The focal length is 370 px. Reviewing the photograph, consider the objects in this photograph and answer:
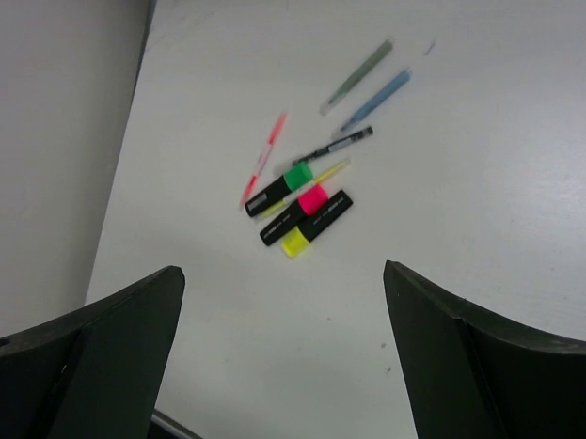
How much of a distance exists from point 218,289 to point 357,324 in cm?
20.8

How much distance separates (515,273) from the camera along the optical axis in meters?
0.363

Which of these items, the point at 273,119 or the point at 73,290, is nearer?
the point at 273,119

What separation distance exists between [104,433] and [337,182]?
401 mm

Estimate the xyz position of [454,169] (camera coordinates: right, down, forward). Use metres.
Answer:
(0.176, -0.054, 0.402)

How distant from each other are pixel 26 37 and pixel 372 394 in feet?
2.386

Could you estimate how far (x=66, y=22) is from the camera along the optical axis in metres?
0.638

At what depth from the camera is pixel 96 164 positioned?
28.03 inches

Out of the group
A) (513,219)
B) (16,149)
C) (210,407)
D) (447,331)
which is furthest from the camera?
(16,149)

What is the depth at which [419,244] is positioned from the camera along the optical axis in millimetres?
409

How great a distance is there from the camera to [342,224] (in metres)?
0.454

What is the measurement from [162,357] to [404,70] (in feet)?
1.380

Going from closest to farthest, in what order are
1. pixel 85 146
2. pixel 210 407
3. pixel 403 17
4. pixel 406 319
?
pixel 406 319
pixel 403 17
pixel 210 407
pixel 85 146

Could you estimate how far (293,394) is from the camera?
456 mm

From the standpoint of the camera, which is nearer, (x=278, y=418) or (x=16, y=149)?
(x=278, y=418)

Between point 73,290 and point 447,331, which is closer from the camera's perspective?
point 447,331

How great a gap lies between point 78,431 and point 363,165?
0.410m

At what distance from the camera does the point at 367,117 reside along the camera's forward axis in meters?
0.456

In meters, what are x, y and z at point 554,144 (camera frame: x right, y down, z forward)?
(0.257, -0.074, 0.361)

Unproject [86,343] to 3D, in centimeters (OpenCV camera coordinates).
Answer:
(-4.6, 2.7, 8.1)

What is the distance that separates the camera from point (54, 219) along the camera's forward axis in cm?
65.6

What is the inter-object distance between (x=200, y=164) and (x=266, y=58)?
0.186 metres

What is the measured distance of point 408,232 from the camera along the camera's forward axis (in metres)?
0.417
